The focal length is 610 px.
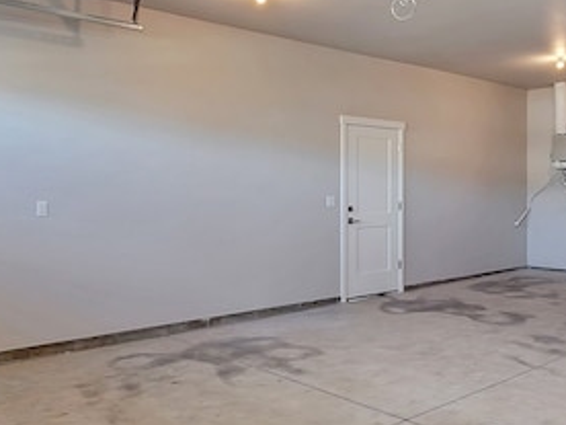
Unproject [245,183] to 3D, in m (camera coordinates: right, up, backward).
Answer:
(-0.34, 0.29, -5.95)

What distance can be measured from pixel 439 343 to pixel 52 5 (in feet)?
13.4

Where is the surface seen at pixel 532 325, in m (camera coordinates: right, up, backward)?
(2.33, -1.05, -5.43)

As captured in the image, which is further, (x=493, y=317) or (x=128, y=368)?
(x=493, y=317)

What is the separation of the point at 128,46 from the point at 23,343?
2480mm

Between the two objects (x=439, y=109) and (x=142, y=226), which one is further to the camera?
(x=439, y=109)

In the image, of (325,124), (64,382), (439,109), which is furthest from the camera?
(439,109)

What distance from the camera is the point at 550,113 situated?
28.5ft

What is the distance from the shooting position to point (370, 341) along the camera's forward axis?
16.7ft

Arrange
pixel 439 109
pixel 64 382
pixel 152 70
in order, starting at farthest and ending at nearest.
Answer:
pixel 439 109 → pixel 152 70 → pixel 64 382

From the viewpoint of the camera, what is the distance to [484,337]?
5068mm

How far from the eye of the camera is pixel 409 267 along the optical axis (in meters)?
7.42

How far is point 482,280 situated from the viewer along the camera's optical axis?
315 inches

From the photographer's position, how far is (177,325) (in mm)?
5613

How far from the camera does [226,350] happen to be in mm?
4996

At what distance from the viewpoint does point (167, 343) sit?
525 cm

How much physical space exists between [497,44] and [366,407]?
13.9 ft

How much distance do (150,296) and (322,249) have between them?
1.94 metres

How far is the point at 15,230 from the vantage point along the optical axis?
4841 mm

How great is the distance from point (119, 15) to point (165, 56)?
488 mm

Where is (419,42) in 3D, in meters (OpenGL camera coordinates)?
(1.45, 1.79, -6.14)

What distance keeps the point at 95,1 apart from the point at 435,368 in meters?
3.93

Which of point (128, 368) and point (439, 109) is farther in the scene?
point (439, 109)
